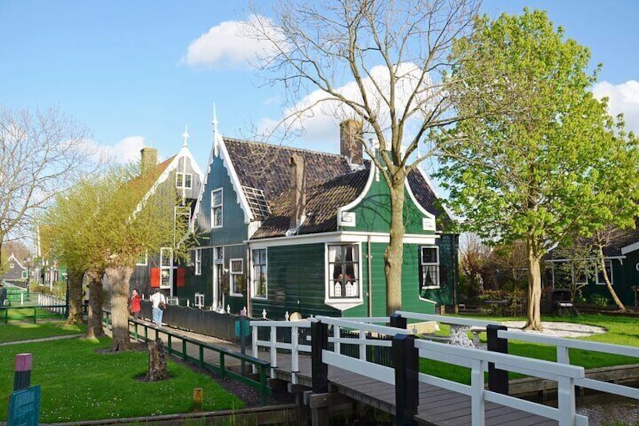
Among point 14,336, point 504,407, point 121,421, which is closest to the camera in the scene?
point 504,407

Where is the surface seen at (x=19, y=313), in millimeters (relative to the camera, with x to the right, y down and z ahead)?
(-17783, 5950, 31500)

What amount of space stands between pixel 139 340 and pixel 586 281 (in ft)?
69.9

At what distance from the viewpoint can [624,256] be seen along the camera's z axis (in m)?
26.5

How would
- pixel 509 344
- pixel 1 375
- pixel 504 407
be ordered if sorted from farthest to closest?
pixel 509 344 → pixel 1 375 → pixel 504 407

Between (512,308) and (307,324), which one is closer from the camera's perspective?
(307,324)

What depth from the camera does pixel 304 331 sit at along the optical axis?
14805 millimetres

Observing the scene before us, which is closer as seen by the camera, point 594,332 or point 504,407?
point 504,407

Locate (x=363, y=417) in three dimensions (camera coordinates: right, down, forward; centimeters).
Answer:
(88, 406, 1055)

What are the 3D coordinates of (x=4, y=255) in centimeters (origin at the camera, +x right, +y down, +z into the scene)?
(-3219, 431, 5416)

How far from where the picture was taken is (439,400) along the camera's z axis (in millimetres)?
7730

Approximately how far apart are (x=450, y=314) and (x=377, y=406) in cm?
1773

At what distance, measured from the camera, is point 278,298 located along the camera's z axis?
19062mm

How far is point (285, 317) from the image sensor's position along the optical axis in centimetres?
1755

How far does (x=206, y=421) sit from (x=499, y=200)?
11974 millimetres

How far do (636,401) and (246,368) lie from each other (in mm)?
8748

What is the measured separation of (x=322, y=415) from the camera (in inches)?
364

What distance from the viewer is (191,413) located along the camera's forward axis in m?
9.30

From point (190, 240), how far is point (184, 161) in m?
9.16

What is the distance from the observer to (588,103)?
18.0m

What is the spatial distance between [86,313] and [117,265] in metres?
13.0

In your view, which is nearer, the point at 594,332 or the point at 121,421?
the point at 121,421

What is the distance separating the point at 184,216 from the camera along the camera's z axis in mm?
28500
